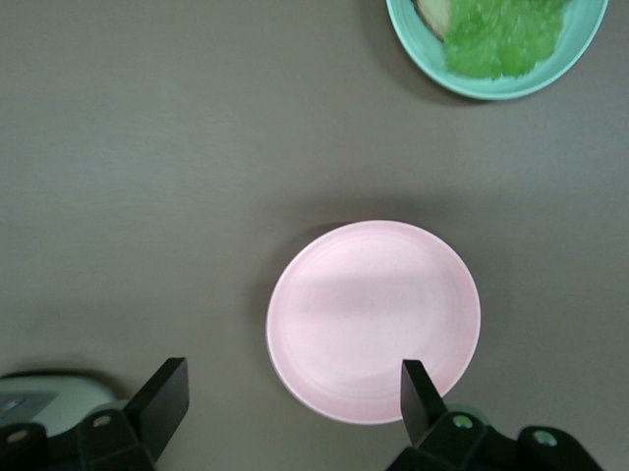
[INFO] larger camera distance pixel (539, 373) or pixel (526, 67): Pixel (539, 373)
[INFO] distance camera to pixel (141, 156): 34 cm
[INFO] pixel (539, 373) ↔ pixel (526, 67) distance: 31 cm
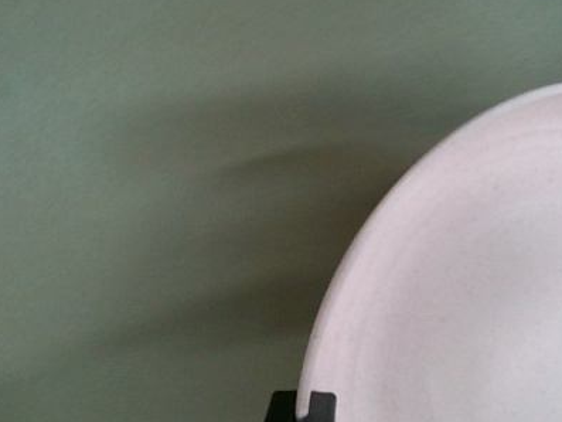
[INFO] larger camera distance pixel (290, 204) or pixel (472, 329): Pixel (290, 204)
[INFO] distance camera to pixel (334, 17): 23 cm
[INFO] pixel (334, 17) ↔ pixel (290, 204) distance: 8 cm
